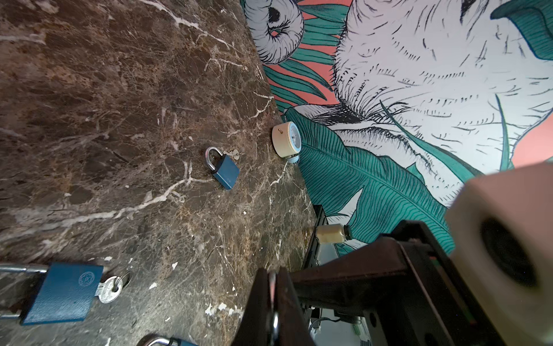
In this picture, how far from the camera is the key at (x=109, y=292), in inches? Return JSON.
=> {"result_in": 6.9}
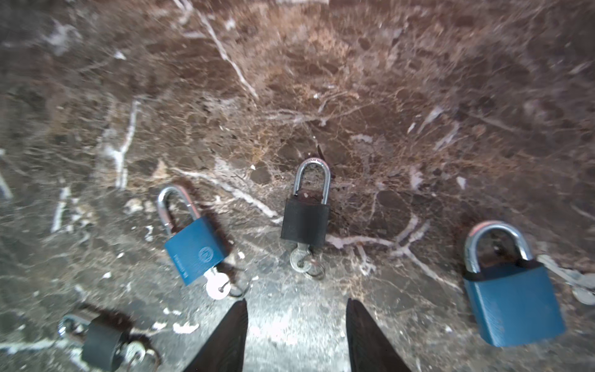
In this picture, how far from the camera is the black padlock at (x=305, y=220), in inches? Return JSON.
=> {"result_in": 5.8}
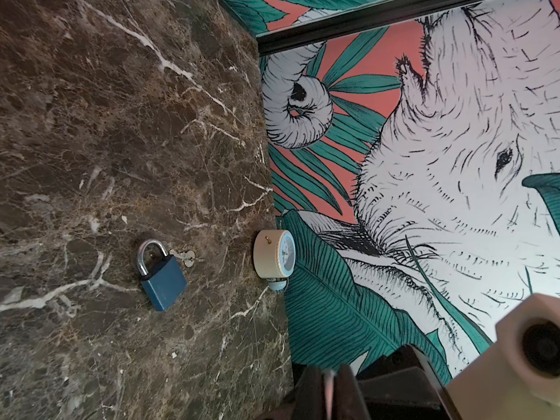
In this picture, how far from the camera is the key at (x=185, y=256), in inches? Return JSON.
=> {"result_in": 15.8}
